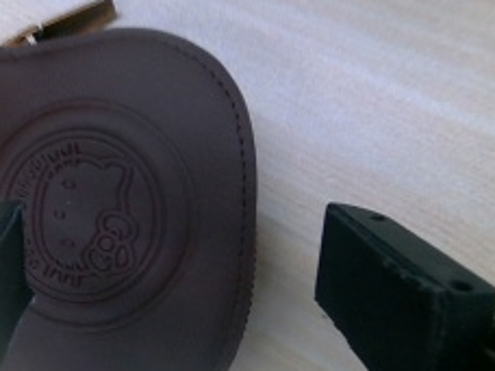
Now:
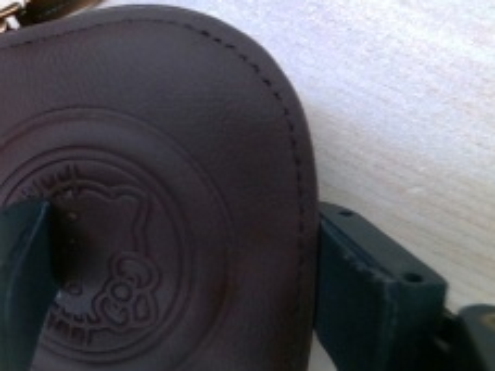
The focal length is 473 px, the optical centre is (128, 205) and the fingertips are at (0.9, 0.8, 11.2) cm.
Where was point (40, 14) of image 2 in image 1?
[53, 34]
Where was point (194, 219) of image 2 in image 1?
[164, 186]
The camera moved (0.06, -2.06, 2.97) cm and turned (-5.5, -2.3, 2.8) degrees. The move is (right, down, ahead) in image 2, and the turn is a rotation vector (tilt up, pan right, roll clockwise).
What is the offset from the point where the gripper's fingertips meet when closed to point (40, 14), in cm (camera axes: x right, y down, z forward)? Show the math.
In image 1: (53, 34)
Lens distortion: small
Without the rotation = (53, 34) rotated by (5.5, 2.3, -2.8) degrees = (60, -14)
Parallax in y = -14 - 14 = -28 px
Pixels from centre = -14 - 205 = -219 px
Depth = (focal length · move down - pixels from centre · move ahead) / parallax = (473 · (-2.06) - (-219) · 2.97) / (-28) = (-974.38 - (-650.43)) / (-28) = -323.95 / (-28) = 11.6 cm
Right of the camera = (x - centre x) · depth / focal length = (40 - 128) · 11.6 / 473 = -2.2 cm
Down from the camera = (y - centre y) · depth / focal length = (14 - 205) · 11.6 / 473 = -4.7 cm
Offset = (right, down, depth) - fingertips = (-2.2, -4.7, 11.6) - (0.9, 0.8, 11.2) = (-3.1, -5.5, 0.4) cm
Between the fingers? no
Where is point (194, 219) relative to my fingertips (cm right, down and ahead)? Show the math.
In image 1: (164, 186)
Lens distortion: small
Without the rotation = (164, 186) rotated by (5.5, 2.3, -2.8) degrees = (181, 138)
Parallax in y = 138 - 219 = -81 px
Pixels from centre = 138 - 205 = -67 px
Depth = (focal length · move down - pixels from centre · move ahead) / parallax = (473 · (-2.06) - (-67) · 2.97) / (-81) = (-974.38 - (-198.99)) / (-81) = -775.39 / (-81) = 9.6 cm
Right of the camera = (x - centre x) · depth / focal length = (194 - 128) · 9.6 / 473 = 1.3 cm
Down from the camera = (y - centre y) · depth / focal length = (219 - 205) · 9.6 / 473 = 0.3 cm
Offset = (right, down, depth) - fingertips = (1.3, 0.3, 9.6) - (0.9, 0.8, 11.2) = (0.4, -0.5, -1.6) cm
Between the fingers? maybe
